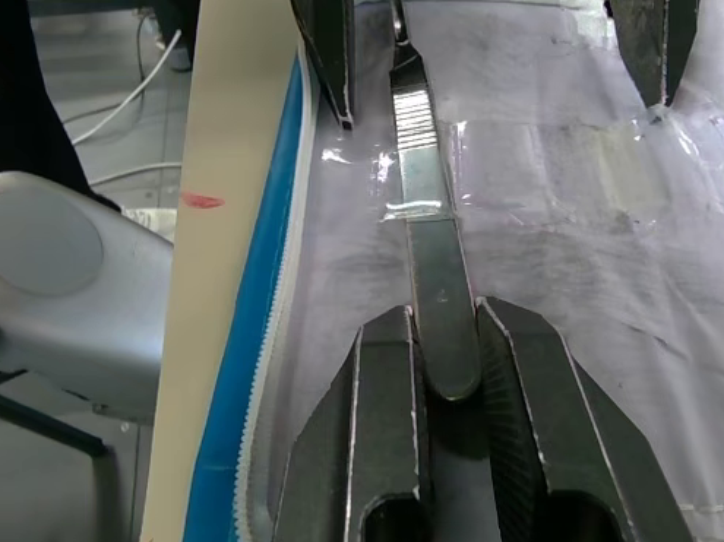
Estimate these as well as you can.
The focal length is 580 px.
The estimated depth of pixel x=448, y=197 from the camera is 12.4 centimeters.
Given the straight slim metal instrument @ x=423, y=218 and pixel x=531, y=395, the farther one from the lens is the straight slim metal instrument @ x=423, y=218.
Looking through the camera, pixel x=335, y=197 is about 12.7 centimeters away.
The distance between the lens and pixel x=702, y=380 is 10.1 centimeters.
